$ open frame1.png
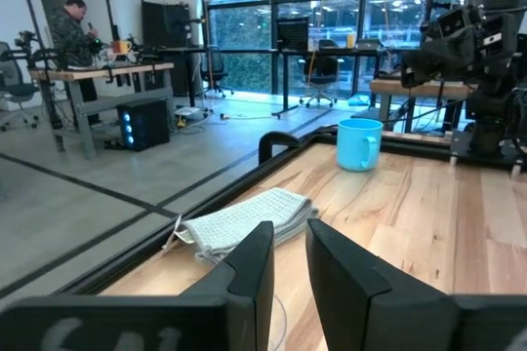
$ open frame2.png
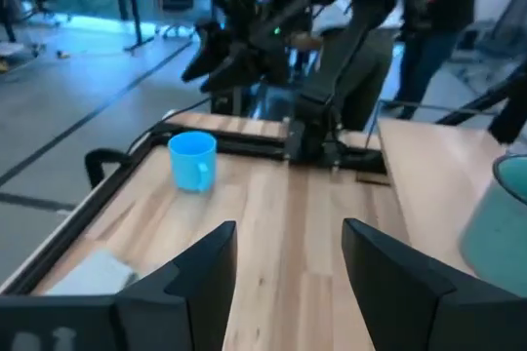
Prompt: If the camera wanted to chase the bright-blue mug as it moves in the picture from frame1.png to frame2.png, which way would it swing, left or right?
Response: left

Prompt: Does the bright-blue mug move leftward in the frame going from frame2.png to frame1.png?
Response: no

